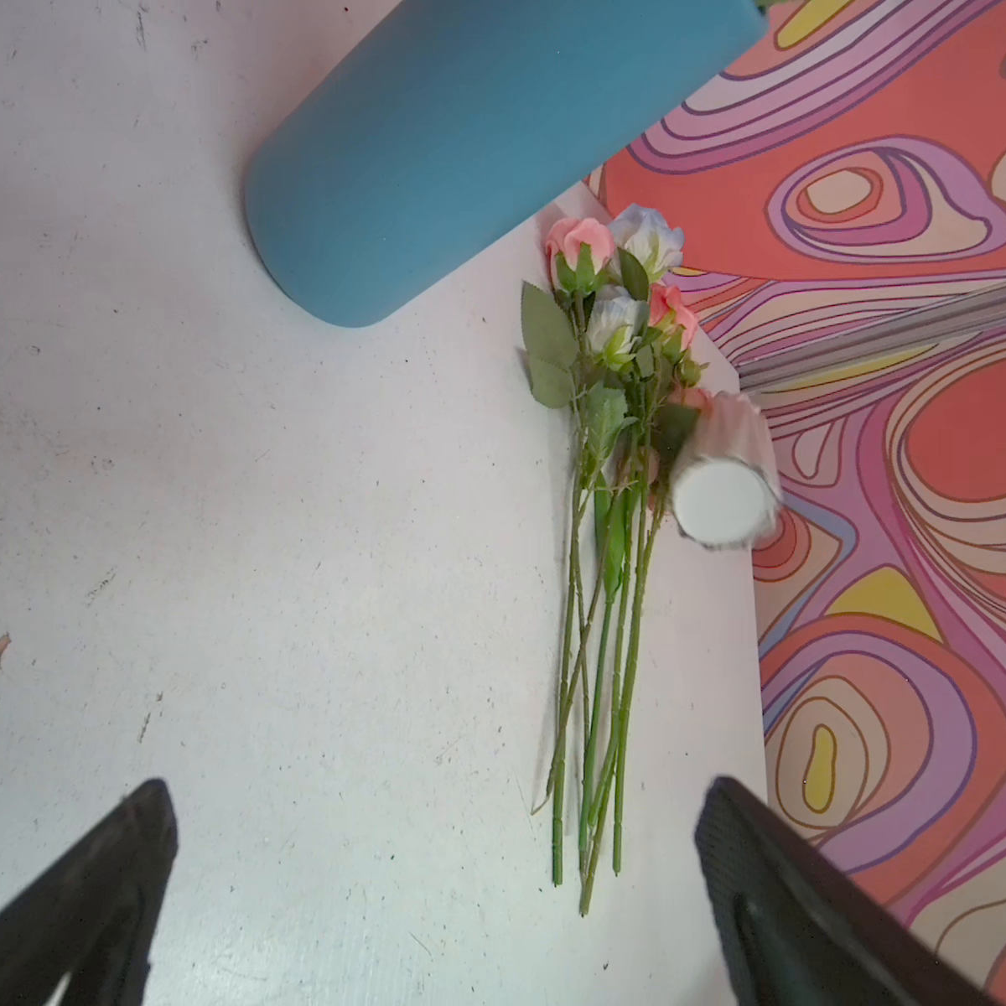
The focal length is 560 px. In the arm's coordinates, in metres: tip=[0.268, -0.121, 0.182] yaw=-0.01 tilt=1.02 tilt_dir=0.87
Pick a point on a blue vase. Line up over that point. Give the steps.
Blue vase: pixel (479, 102)
Where the gripper would land: (107, 721)
Gap right in the picture ≈ 0.050 m
Gap up in the picture ≈ 0.198 m
Picture right, in the arm's axes = (cos(yaw), sin(yaw)) = (cos(-0.01), sin(-0.01)) = (1.000, -0.010)
Picture up, in the arm's axes = (-sin(yaw), cos(yaw)) = (0.010, 1.000)
Move = gap right × picture right + gap up × picture up = 0.050 × (1.000, -0.010) + 0.198 × (0.010, 1.000) = (0.052, 0.198) m
Target = tip + move = (0.268, -0.121) + (0.052, 0.198) = (0.320, 0.077) m
Length of the move = √(0.052² + 0.198²) = 0.205 m
Lined up already (within 0.02 m)? 0.205 ≥ 0.02, so no
